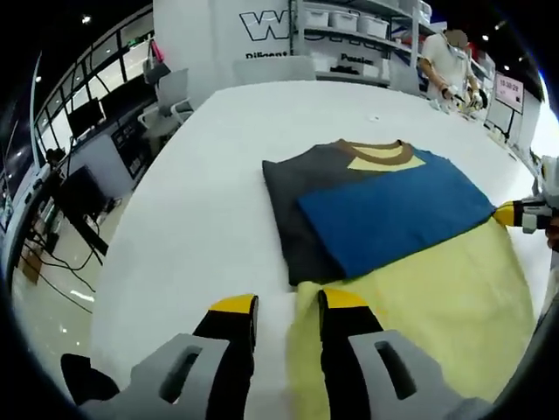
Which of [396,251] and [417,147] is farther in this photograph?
[417,147]

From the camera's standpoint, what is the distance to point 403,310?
10.5 centimetres

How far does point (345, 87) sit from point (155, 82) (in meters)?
2.10

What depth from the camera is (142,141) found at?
1.40 m

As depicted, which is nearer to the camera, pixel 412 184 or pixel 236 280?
pixel 236 280

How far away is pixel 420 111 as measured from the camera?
0.51 metres

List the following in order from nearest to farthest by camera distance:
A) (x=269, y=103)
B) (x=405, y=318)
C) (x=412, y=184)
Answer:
(x=405, y=318) → (x=412, y=184) → (x=269, y=103)

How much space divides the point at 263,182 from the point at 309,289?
0.13m

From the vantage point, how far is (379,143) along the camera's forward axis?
278 mm

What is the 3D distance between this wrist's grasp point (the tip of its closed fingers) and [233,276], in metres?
0.04

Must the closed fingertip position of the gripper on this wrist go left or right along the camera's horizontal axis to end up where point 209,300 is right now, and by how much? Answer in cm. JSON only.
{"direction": "left", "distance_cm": 5.5}

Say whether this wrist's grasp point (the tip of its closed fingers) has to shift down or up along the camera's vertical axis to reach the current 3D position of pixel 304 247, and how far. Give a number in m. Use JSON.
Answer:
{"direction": "up", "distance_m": 0.021}

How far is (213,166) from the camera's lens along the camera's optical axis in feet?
0.80

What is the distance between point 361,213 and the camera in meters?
0.16

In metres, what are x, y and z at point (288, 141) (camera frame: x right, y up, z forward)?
(0.008, 0.109, 0.281)

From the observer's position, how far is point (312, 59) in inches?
30.13

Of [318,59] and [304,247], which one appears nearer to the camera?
[304,247]

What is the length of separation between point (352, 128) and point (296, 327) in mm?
343

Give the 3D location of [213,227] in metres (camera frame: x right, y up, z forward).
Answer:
(-0.068, -0.016, 0.171)

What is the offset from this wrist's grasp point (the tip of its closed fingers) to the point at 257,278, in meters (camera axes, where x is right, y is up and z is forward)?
(-0.018, -0.002, 0.011)

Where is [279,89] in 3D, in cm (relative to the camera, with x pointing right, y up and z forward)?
(-1.4, 45.5, 59.6)

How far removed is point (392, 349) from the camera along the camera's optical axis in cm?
4.7

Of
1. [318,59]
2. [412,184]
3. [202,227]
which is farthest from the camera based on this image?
[318,59]

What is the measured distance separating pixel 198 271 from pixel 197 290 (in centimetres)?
1.8

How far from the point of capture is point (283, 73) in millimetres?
799
